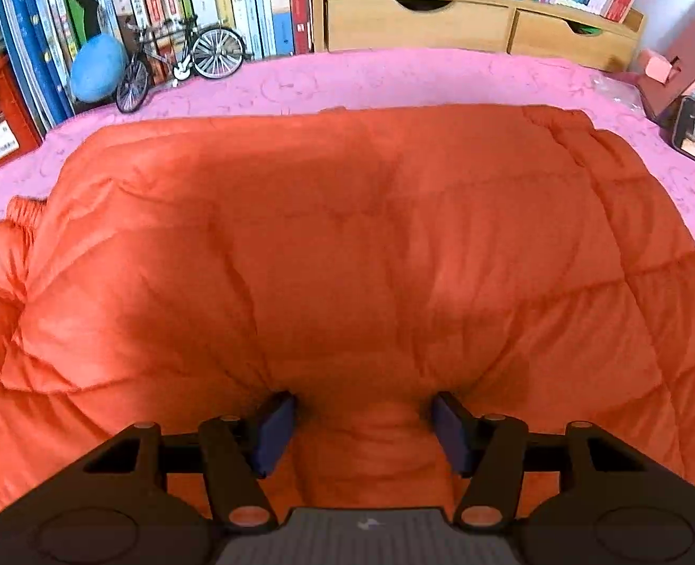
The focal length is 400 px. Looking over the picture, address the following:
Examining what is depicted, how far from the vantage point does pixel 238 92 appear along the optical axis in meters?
0.373

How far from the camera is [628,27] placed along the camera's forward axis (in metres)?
0.397

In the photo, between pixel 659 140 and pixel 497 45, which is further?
pixel 497 45

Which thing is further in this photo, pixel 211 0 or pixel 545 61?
pixel 545 61

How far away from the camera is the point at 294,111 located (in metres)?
0.346

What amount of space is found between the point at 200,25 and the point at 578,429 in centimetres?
50.9

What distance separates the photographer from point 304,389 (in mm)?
142

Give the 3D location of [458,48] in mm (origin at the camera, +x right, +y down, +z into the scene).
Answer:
(133, -295, 420)

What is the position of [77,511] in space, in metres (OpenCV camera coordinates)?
(-0.050, 0.040, 0.050)

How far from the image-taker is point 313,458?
129 mm

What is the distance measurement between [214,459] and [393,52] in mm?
462

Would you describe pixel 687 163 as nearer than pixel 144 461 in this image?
No

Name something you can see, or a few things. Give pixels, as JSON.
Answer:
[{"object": "orange jacket", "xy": [369, 260]}]

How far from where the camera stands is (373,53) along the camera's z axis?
40.7cm

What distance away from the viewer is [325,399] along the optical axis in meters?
0.140

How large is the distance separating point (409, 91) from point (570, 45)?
283 millimetres

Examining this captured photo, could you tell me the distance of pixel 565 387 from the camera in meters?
0.127

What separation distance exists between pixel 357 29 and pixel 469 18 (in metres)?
0.138
